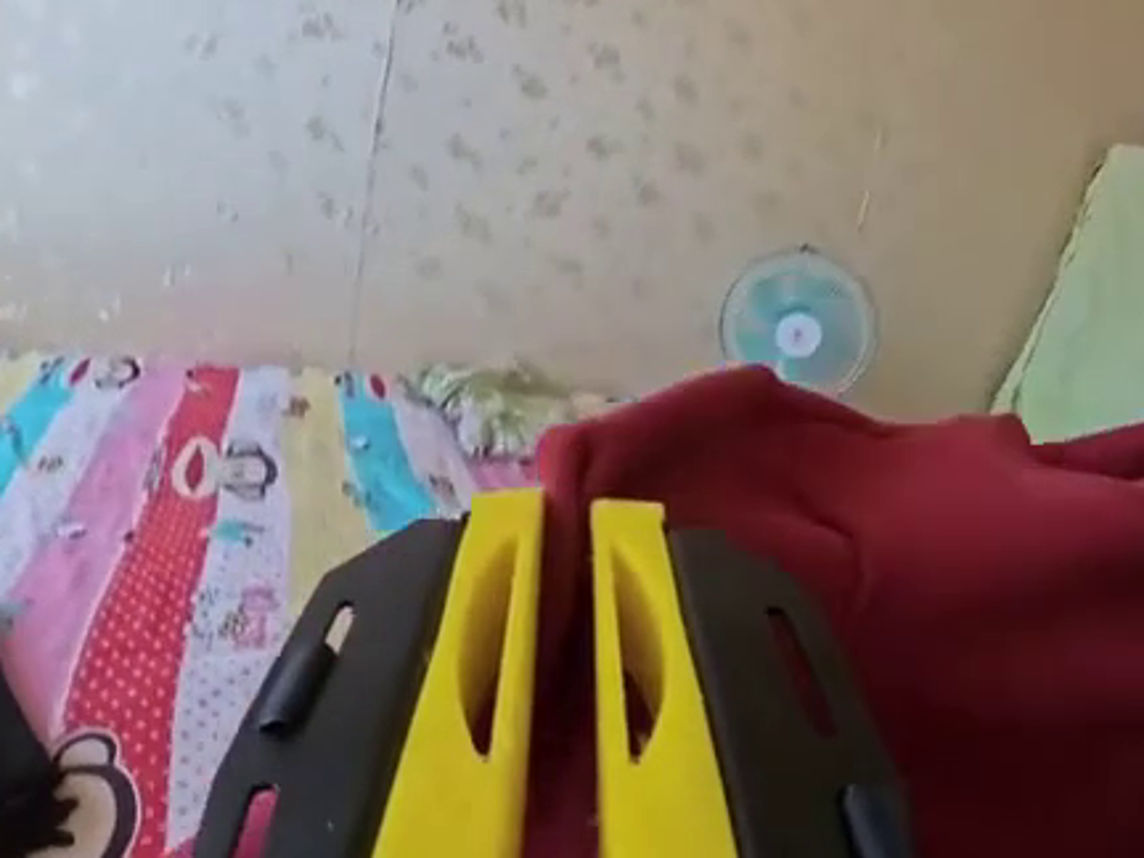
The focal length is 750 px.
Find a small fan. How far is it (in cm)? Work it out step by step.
Position in the image: (798, 316)
Edges: (730, 291), (873, 341)
Size in the image = √((873 − 730)² + (341 − 291)²) = 151 px
Actual size ≈ 36.4 cm
Depth = focal length × actual size / size in the image = 750 × 36.4 / 151 = 180.8 cm
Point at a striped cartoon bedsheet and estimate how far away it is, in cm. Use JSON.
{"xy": [136, 544], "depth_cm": 94.0}
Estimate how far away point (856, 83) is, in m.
1.765
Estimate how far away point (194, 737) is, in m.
0.656
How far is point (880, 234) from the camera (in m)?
1.992
